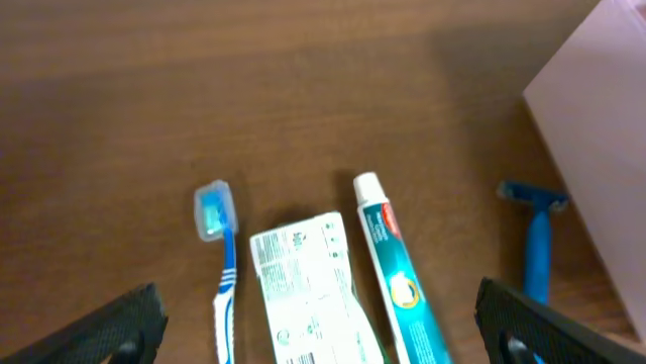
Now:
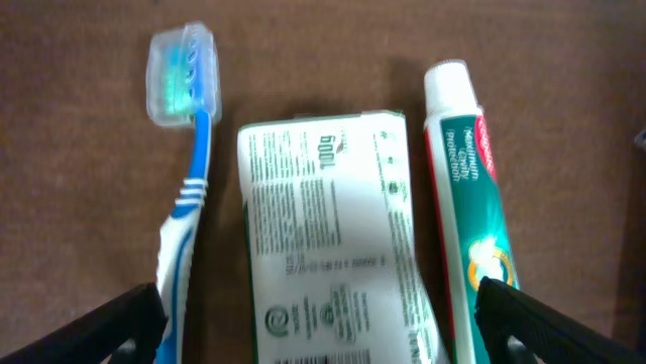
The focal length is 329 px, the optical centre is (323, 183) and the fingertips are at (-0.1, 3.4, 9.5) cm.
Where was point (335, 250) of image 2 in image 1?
[308, 294]
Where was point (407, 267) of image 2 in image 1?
[347, 296]
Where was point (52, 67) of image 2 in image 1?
[140, 216]
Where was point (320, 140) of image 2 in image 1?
[293, 235]
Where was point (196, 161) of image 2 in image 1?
[228, 258]
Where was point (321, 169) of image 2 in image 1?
[296, 251]
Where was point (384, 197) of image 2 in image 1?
[330, 261]
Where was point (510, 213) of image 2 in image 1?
[421, 255]
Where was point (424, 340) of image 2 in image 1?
[363, 334]
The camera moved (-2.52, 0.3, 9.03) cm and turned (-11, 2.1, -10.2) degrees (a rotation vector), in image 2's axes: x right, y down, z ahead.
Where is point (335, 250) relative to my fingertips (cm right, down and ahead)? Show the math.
Match in image 1: (308, 294)
Lens distortion: small
Without the rotation = (308, 294) rotated by (11, -2.1, 10.2) degrees = (284, 222)
Shift in x = 284 − 335 = -51 px
Pixels from centre = 284 − 323 = -39 px
Depth = (focal length × move right − pixels from centre × move ahead) ÷ shift = (329 × (-2.52) − (-39) × 9.03) ÷ (-51) = (-829.08 − (-352.17)) ÷ (-51) = -476.91 ÷ (-51) = 9.4 cm
Right of the camera = (x − centre x) × depth ÷ focal length = (335 − 323) × 9.4 ÷ 329 = 0.3 cm
Down from the camera = (y − centre y) × depth ÷ focal length = (250 − 183) × 9.4 ÷ 329 = 1.9 cm
Offset = (right, down, depth) − fingertips = (0.3, 1.9, 9.4) − (-0.1, 3.4, 9.5) = (0.4, -1.5, -0.1) cm
Would closing now pinch that exact spot? maybe
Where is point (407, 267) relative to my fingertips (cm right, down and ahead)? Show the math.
Match in image 1: (347, 296)
Lens distortion: small
Without the rotation = (347, 296) rotated by (11, -2.1, 10.2) degrees = (320, 230)
Shift in x = 320 − 407 = -87 px
Pixels from centre = 320 − 323 = -3 px
Depth = (focal length × move right − pixels from centre × move ahead) ÷ shift = (329 × (-2.52) − (-3) × 9.03) ÷ (-87) = (-829.08 − (-27.09)) ÷ (-87) = -801.99 ÷ (-87) = 9.2 cm
Right of the camera = (x − centre x) × depth ÷ focal length = (407 − 323) × 9.2 ÷ 329 = 2.3 cm
Down from the camera = (y − centre y) × depth ÷ focal length = (267 − 183) × 9.2 ÷ 329 = 2.3 cm
Offset = (right, down, depth) − fingertips = (2.3, 2.3, 9.2) − (-0.1, 3.4, 9.5) = (2.4, -1.1, -0.3) cm
Would closing now pinch that exact spot? maybe
